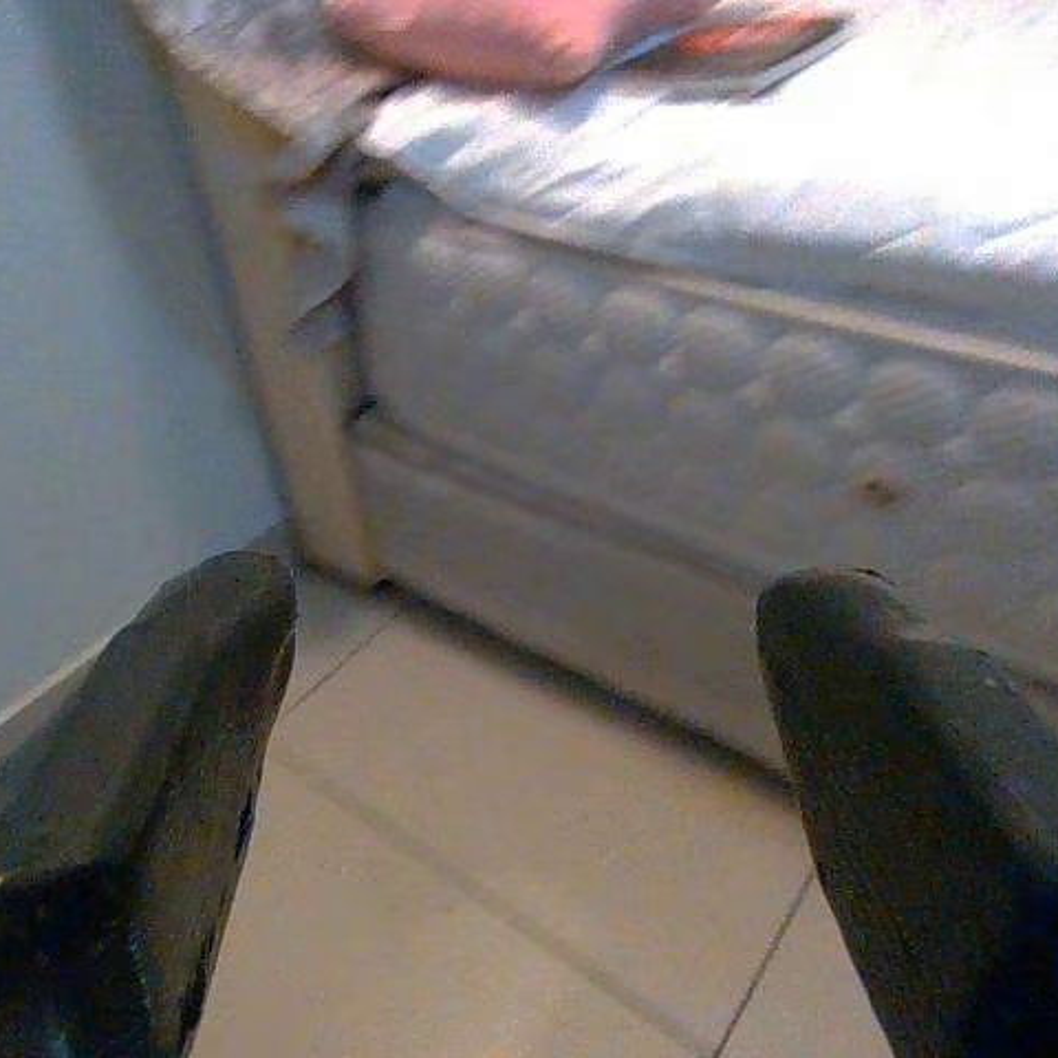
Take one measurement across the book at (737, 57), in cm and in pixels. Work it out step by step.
True span ≈ 19.1 cm
Edge pixels: (623, 74), (841, 43)
Apparent span = √((841 - 623)² + (74 - 43)²) = 220 px
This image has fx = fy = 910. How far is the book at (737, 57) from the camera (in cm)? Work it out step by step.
Depth = focal length · true span / apparent span = 910 · 19.1 / 220 = 79.0 cm
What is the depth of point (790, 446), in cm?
63.8
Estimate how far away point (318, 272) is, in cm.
85.8
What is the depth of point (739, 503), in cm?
69.4
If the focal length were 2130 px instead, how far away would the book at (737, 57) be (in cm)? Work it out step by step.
Depth = focal length · true span / apparent span = 2130 · 19.1 / 220 = 184.9 cm
